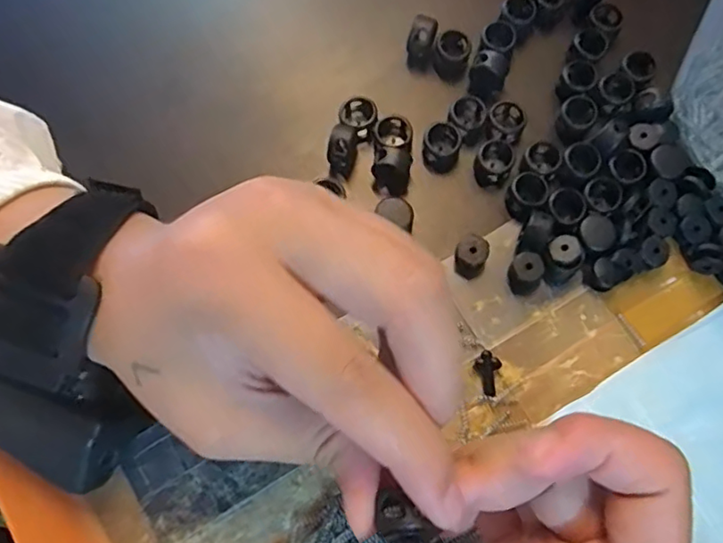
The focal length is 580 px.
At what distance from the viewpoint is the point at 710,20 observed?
268mm

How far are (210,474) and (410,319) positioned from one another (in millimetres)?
135

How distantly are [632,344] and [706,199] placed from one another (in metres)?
0.073

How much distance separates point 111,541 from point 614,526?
177 mm

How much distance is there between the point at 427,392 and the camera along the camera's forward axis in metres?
0.135

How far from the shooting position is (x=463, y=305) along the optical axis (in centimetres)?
24.3

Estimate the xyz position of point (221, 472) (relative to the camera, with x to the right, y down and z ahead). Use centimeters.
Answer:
(-5.4, 7.8, 22.4)

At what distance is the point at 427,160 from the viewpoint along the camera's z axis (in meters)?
0.261

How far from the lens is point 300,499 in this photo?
0.220 m

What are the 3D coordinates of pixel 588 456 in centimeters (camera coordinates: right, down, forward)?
(5.5, 4.5, 13.5)

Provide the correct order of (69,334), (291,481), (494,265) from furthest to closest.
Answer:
(494,265), (291,481), (69,334)

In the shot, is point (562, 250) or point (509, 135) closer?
point (562, 250)

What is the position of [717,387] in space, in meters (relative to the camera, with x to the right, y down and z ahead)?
(0.146, 0.048, 0.228)

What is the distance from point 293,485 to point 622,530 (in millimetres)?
126

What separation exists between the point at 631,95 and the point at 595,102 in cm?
1.6

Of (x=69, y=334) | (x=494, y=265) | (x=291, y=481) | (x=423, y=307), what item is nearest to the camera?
(x=423, y=307)

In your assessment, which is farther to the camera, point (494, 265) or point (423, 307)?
point (494, 265)

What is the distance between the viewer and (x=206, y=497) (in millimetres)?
221

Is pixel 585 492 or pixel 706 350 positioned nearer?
pixel 585 492

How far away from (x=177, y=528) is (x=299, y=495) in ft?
0.152

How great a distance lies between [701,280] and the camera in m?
0.244

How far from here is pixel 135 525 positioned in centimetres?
21.7

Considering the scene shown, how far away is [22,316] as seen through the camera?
0.176m
